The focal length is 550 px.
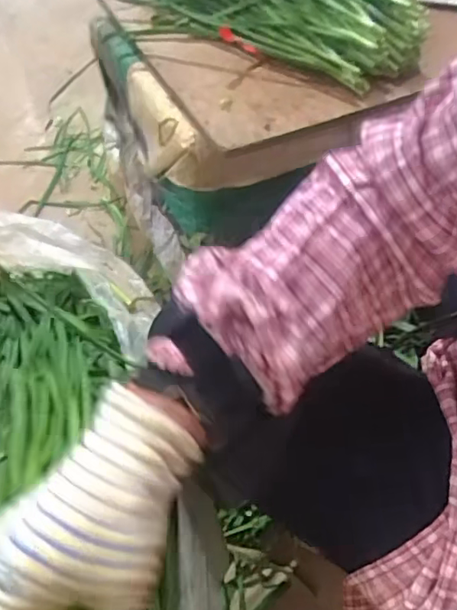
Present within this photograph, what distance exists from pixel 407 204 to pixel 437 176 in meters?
0.022

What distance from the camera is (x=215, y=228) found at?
0.674 m

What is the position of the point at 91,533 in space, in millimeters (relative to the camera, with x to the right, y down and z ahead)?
(-60, 101, 250)

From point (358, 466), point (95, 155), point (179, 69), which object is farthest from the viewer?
point (95, 155)

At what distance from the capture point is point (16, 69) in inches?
47.06

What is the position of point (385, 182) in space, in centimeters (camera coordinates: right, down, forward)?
(8.8, -6.9, 29.9)

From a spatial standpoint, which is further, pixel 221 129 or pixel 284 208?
pixel 221 129

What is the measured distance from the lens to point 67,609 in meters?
0.246

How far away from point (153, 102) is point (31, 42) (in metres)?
0.831

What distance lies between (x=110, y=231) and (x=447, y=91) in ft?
2.549

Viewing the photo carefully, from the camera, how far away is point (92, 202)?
3.368 feet

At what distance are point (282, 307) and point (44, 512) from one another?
0.486ft

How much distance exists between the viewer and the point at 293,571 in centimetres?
66.8

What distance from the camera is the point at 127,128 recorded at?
2.354 feet

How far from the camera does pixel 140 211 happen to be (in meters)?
0.843

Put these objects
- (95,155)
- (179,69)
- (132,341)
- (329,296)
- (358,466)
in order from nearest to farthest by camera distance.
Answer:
(329,296) < (358,466) < (132,341) < (179,69) < (95,155)

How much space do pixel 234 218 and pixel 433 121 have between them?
1.313 feet

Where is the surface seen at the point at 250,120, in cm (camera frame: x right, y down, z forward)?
(2.3, -19.4, 56.7)

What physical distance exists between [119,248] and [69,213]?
0.398 feet

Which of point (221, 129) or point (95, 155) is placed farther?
point (95, 155)

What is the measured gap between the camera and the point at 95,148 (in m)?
1.070

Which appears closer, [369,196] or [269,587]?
[369,196]

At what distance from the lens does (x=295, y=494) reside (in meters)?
0.412
